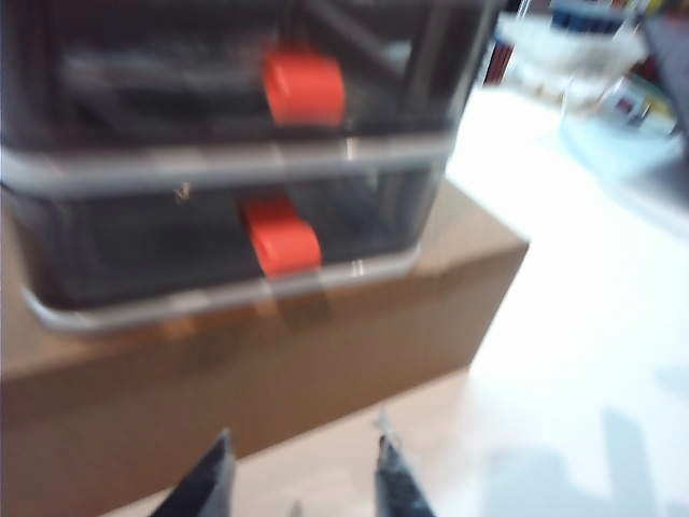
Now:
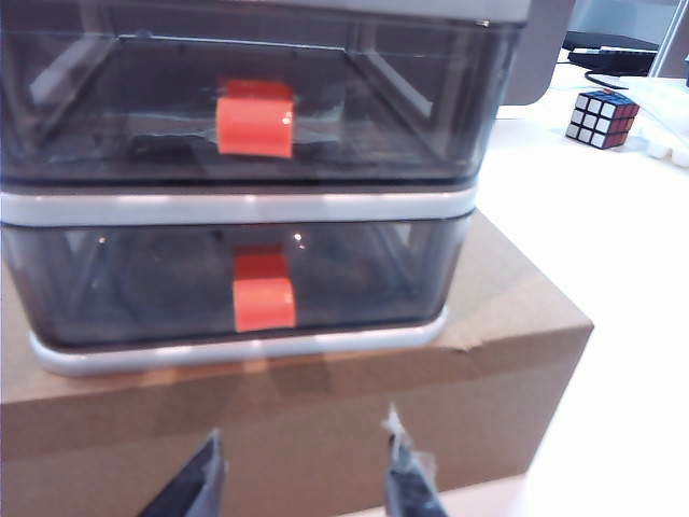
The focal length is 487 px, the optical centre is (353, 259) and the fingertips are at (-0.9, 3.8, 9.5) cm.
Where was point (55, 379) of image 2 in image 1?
[71, 343]
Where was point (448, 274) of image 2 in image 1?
[426, 210]
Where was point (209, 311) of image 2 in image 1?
[225, 260]
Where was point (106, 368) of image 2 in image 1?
[123, 326]
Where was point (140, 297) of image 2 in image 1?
[156, 251]
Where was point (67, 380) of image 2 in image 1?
[85, 342]
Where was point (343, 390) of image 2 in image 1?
[341, 321]
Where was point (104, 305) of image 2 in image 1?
[122, 262]
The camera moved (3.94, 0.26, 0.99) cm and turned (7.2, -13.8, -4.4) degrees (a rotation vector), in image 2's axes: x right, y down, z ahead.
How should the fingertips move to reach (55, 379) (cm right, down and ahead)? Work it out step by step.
Same point in image 1: (71, 343)
Lens distortion: small
Corrected for the turn = (71, 343) rotated by (-7.2, 13.8, 4.4) degrees = (199, 380)
Shift in x = 199 - 55 = 144 px
Pixels from centre = 199 - 353 = -154 px
Depth = (focal length * move right - pixels from centre * move ahead) / shift = (487 * 3.94 - (-154) * 0.99) / 144 = (1918.78 - (-152.46)) / 144 = 2071.24 / 144 = 14.4 cm
Right of the camera = (x - centre x) * depth / focal length = (55 - 353) * 14.4 / 487 = -8.8 cm
Down from the camera = (y - centre y) * depth / focal length = (379 - 259) * 14.4 / 487 = 3.5 cm
Offset = (right, down, depth) - fingertips = (-8.8, 3.5, 14.4) - (-0.9, 3.8, 9.5) = (-7.9, -0.3, 4.9) cm
Between the fingers? no
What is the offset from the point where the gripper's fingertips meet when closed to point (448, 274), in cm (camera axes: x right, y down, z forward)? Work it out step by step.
Same point in image 1: (426, 210)
Lens distortion: small
Corrected for the turn = (426, 210) rotated by (-7.2, 13.8, 4.4) degrees = (554, 281)
Shift in x = 554 - 448 = 106 px
Pixels from centre = 554 - 353 = 201 px
Depth = (focal length * move right - pixels from centre * move ahead) / shift = (487 * 3.94 - 201 * 0.99) / 106 = (1918.78 - 198.99) / 106 = 1719.79 / 106 = 16.2 cm
Right of the camera = (x - centre x) * depth / focal length = (448 - 353) * 16.2 / 487 = 3.2 cm
Down from the camera = (y - centre y) * depth / focal length = (274 - 259) * 16.2 / 487 = 0.5 cm
Offset = (right, down, depth) - fingertips = (3.2, 0.5, 16.2) - (-0.9, 3.8, 9.5) = (4.1, -3.3, 6.7) cm
Between the fingers? no
